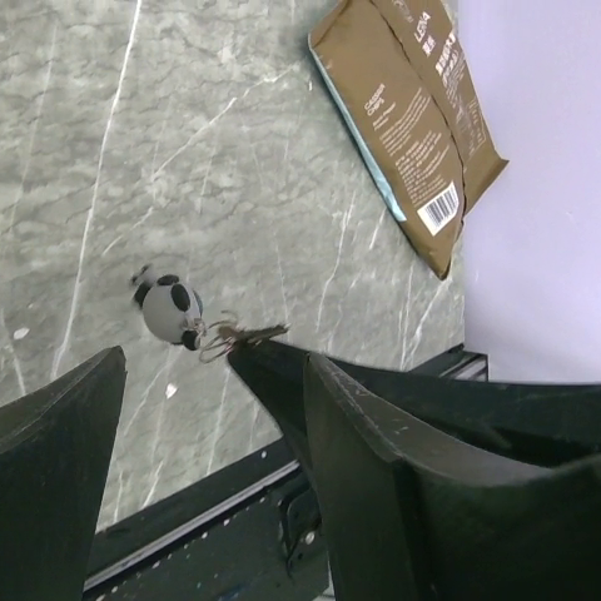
**Looking at the picture, would you say the small astronaut charm at (174, 299) is left or right of the brown packet at (391, 63)?
A. right
B. left**
B. left

**Moving the small astronaut charm at (174, 299) toward the brown packet at (391, 63): up or down, as seen in the picture?
A. down
B. up**
B. up

**Okay, so there's the small astronaut charm at (174, 299). Is the brown packet at (391, 63) farther from the camera than that, or closer?
A. closer
B. farther**
B. farther

